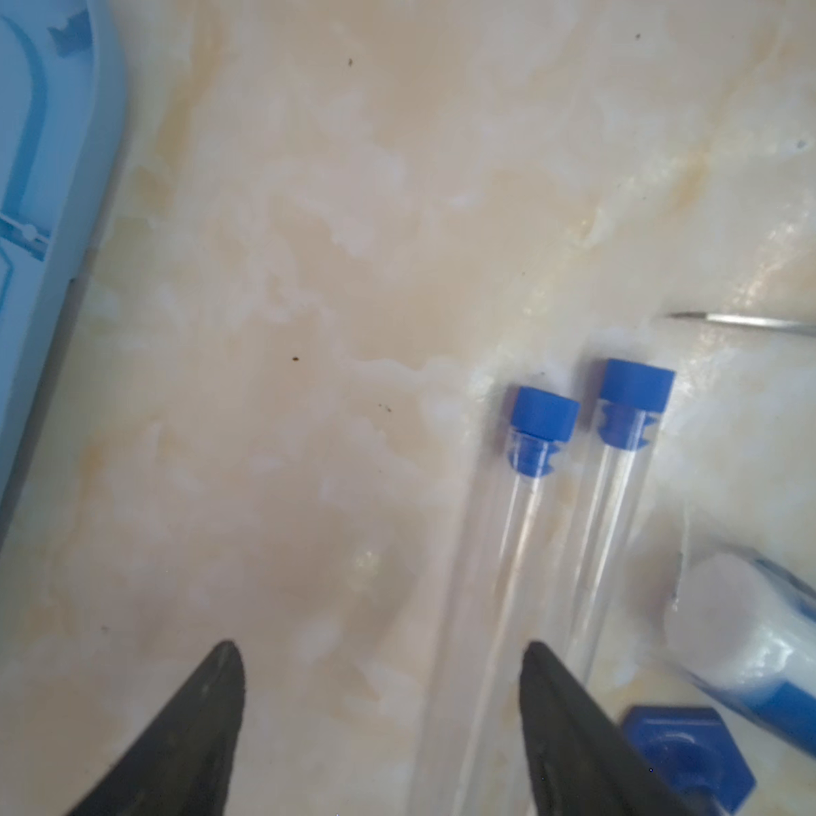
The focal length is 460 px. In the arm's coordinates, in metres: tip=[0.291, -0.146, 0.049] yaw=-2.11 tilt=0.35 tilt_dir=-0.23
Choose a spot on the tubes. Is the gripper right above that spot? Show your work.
Tubes: at (614, 495)
Going straight down, the gripper lands at: (387, 567)
Gap right in the image ≈ 0.064 m
Gap up in the image ≈ 0.023 m
Image right, in the arm's axes = (cos(yaw), sin(yaw)) = (cos(-2.11), sin(-2.11)) = (-0.513, -0.858)
Image up, in the arm's axes = (-sin(yaw), cos(yaw)) = (0.858, -0.513)
Move = gap right · image right + gap up · image up = 0.064 · (-0.513, -0.858) + 0.023 · (0.858, -0.513) = (-0.013, -0.067) m
New position = tip + move = (0.291, -0.146) + (-0.013, -0.067) = (0.278, -0.213) m
Length of the move = √((-0.013)² + (-0.067)²) = 0.068 m
Lined up (within 0.02 m)? 0.068 ≥ 0.02, so no
